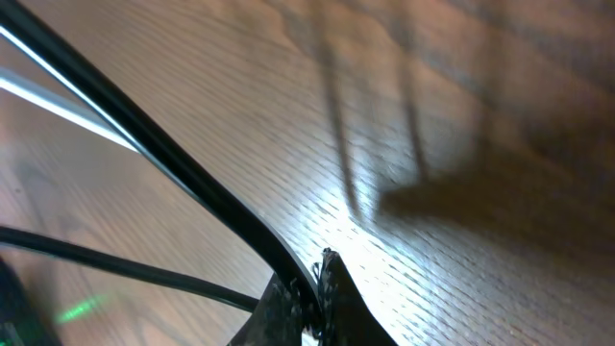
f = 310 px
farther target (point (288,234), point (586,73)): Point (288,234).
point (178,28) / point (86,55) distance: 0.096m.
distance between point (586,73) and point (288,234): 0.111m.
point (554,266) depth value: 0.088m.
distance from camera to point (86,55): 0.203m.
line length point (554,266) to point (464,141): 0.043m.
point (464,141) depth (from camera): 0.095m.
